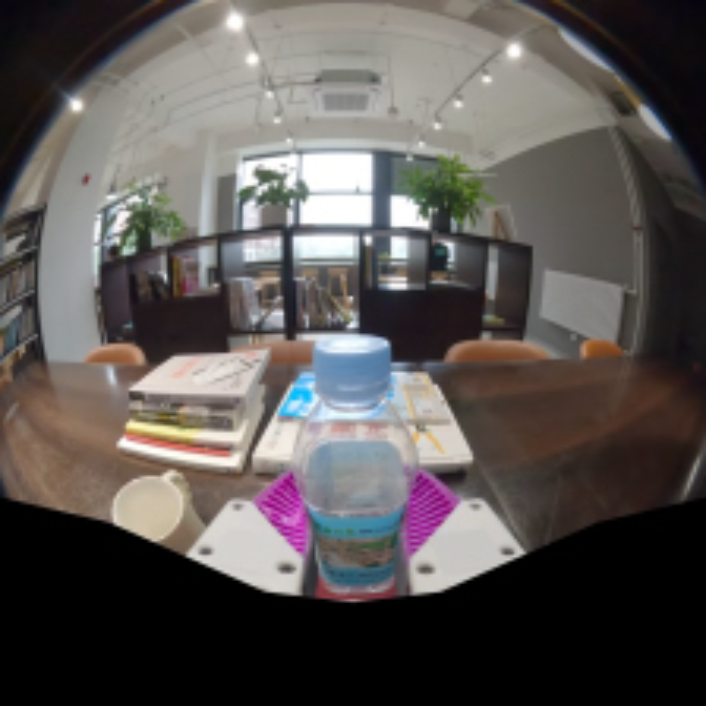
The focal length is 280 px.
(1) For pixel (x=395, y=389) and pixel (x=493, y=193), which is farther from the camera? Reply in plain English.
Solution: Given pixel (x=395, y=389) and pixel (x=493, y=193), the farther one from the lens is pixel (x=493, y=193).
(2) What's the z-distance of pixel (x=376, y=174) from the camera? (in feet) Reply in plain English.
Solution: In this image, the depth of pixel (x=376, y=174) is roughly 16.5 ft.
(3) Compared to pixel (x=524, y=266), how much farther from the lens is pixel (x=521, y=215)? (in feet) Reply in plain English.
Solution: Subtracting the depth of pixel (x=524, y=266) from that of pixel (x=521, y=215) gives 6.3 ft.
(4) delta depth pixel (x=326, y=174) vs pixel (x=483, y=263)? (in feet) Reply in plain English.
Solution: Pixel (x=326, y=174) is more remote from the camera than pixel (x=483, y=263) by 11.4 ft.
